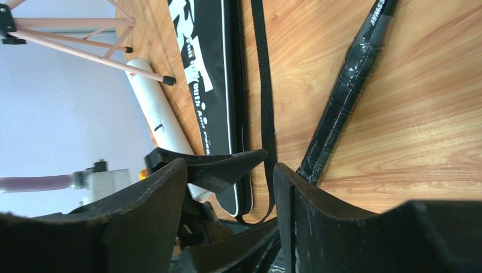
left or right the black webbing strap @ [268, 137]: right
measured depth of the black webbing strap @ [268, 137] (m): 0.33
